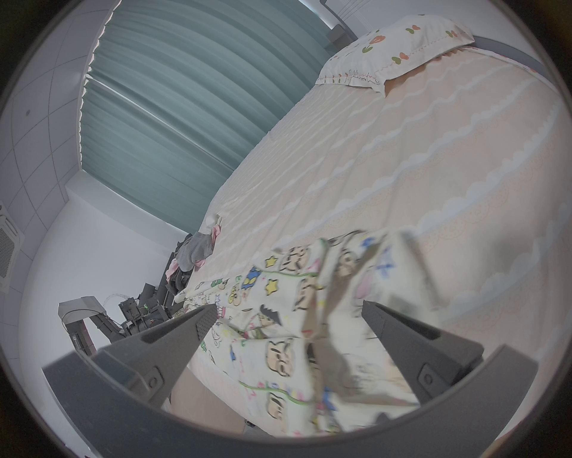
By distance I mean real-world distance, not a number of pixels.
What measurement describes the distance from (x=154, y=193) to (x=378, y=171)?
2.671 metres

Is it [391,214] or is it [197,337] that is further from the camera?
[391,214]

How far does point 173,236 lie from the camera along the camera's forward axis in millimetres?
2313

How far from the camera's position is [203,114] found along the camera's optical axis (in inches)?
45.47

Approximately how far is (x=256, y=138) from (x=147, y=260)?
2384 mm

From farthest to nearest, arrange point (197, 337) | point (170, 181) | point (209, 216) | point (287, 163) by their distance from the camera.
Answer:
1. point (170, 181)
2. point (209, 216)
3. point (287, 163)
4. point (197, 337)

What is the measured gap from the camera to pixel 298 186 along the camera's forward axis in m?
0.313

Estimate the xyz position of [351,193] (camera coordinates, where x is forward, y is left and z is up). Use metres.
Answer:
(0.199, -0.091, 0.049)

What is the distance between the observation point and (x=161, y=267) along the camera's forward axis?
6.624ft

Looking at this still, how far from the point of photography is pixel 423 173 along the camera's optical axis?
12.8 centimetres

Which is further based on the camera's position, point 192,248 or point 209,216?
point 209,216

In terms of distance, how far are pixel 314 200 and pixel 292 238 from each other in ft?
0.240

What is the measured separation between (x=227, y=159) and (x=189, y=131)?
19.90 inches

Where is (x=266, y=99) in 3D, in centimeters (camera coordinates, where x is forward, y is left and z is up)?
(111.0, 17.0, 115.0)

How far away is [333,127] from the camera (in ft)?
1.066

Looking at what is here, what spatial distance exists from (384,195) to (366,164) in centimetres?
6.7

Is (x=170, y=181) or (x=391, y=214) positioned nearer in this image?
(x=391, y=214)

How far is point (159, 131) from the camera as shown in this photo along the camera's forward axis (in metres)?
1.198

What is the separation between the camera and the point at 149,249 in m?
1.949

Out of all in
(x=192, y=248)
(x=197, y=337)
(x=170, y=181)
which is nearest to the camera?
(x=197, y=337)

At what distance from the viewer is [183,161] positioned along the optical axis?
1.513 metres

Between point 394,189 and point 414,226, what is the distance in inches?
2.07

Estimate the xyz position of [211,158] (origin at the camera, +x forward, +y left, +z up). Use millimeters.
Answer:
(1525, 821, 791)
